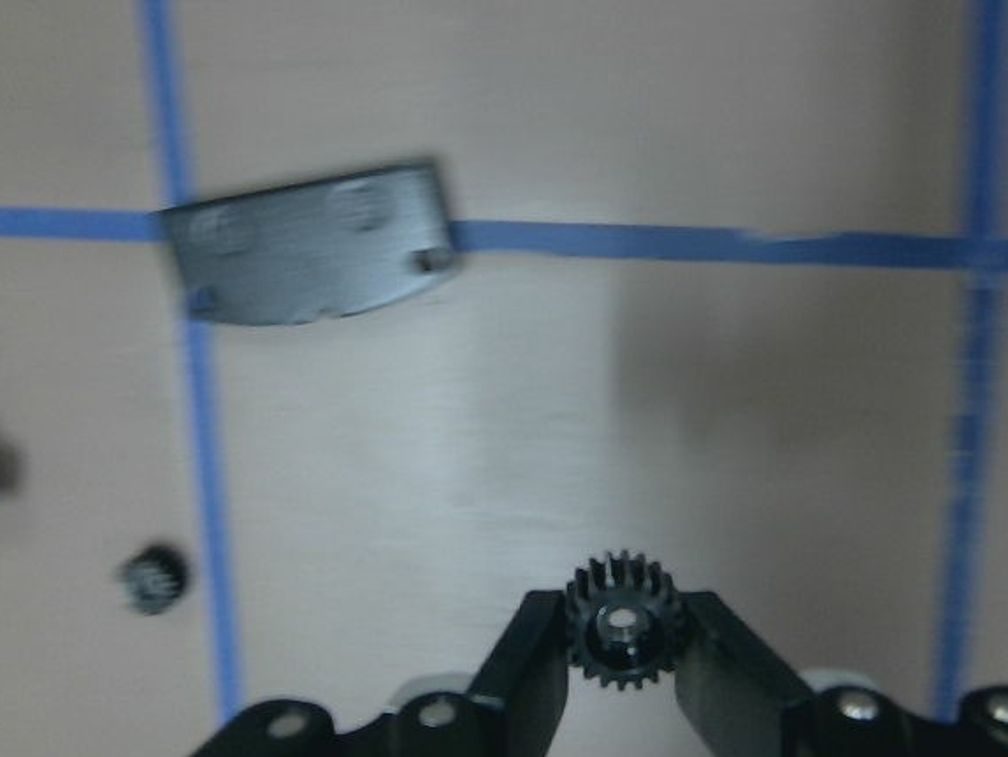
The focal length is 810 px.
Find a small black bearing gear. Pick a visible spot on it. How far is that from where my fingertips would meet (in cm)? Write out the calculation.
Where the fingertips would meet: at (619, 632), depth ≈ 16.0 cm
Small black bearing gear: at (624, 599), depth ≈ 14.8 cm
Ahead = object depth - fingertip depth = 14.8 - 16.0 = -1.2 cm
Right of the fingertips ≈ 0.0 cm
Down from the fingertips ≈ -1.0 cm
Distance = √(ahead² + right² + down²) = √((-1.2)² + 0.0² + (-1.0)²) = 1.6 cm
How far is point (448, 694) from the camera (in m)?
0.114
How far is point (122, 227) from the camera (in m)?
0.265
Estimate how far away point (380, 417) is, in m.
0.265
